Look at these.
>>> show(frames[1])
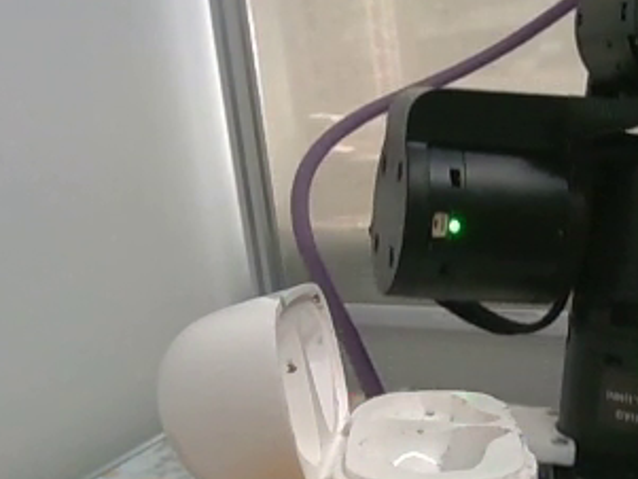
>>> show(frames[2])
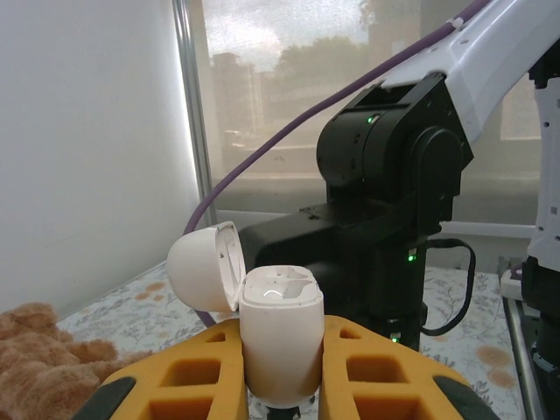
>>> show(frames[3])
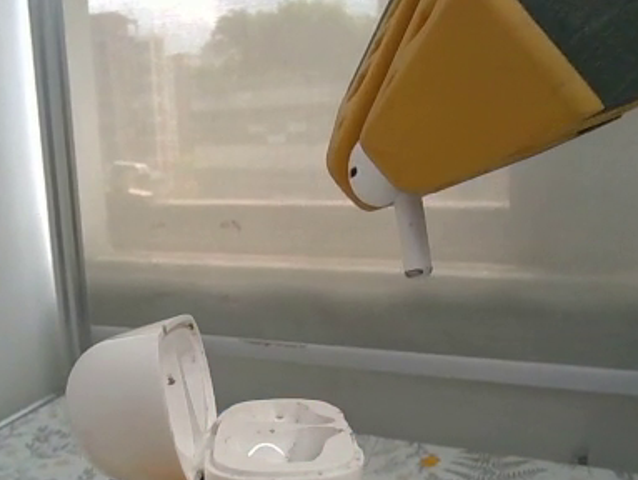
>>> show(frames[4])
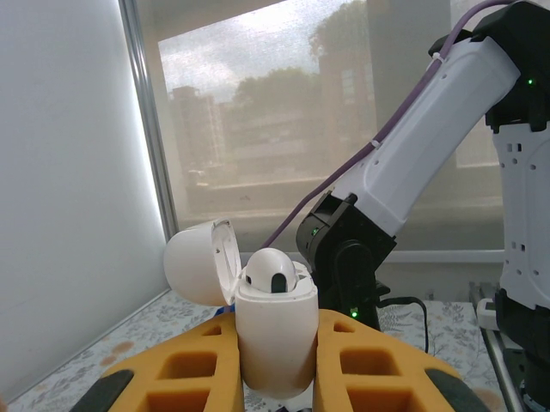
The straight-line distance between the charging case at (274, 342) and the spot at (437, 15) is 30.8 in.
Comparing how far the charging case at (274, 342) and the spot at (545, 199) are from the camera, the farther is the spot at (545, 199).
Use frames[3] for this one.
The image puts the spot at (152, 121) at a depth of 33.5 in.
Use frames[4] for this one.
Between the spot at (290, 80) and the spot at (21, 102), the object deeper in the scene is the spot at (290, 80).
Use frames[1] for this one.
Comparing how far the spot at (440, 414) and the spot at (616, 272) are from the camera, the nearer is the spot at (440, 414).
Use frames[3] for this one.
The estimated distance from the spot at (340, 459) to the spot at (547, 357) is 29.0 in.
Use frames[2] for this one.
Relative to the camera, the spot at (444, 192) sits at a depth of 7.4 in.
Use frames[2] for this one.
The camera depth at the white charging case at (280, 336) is 2.9 in.
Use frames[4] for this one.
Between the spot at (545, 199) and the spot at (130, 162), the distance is 32.6 in.
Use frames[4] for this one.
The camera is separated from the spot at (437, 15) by 25.9 in.
